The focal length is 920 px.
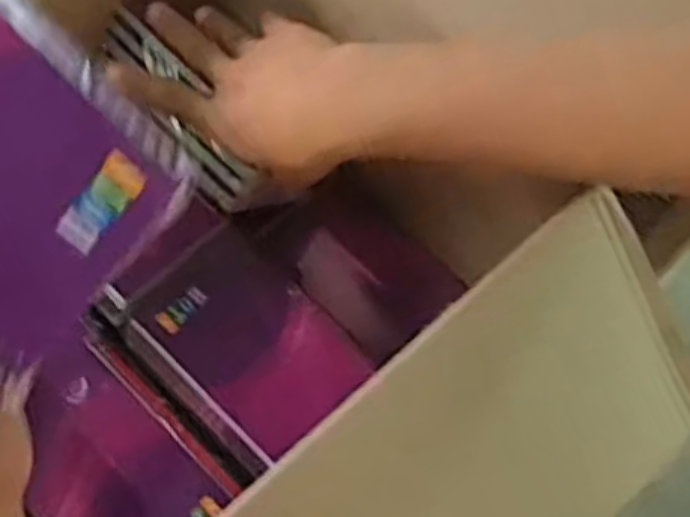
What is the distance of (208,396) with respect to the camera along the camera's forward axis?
19.26 inches

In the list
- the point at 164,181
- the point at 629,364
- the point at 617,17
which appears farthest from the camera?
the point at 629,364

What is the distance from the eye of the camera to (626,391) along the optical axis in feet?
1.48

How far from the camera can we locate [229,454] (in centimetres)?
48.0

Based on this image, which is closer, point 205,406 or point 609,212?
point 609,212

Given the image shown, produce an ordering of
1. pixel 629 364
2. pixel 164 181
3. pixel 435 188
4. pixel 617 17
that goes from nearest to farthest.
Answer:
pixel 164 181, pixel 617 17, pixel 629 364, pixel 435 188

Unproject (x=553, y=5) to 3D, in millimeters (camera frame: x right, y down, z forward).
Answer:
(88, -108, 418)

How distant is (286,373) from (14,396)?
0.862ft

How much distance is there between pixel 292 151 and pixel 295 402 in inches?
5.27

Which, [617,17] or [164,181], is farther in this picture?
[617,17]

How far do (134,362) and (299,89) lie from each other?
0.17 m

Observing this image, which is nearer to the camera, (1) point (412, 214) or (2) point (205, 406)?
(2) point (205, 406)

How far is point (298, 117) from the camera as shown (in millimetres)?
450

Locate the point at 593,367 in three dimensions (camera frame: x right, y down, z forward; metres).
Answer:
(0.115, 0.052, 0.441)

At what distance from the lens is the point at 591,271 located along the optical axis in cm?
43.4

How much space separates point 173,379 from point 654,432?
0.814 feet

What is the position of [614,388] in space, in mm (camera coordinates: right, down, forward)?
(127, 63, 449)

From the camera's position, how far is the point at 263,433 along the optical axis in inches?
18.76

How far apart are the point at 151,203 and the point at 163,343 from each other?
0.779ft

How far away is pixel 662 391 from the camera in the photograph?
0.46 m

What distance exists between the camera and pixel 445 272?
0.59 m

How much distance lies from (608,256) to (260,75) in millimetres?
188

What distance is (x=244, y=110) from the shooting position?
46.6 centimetres
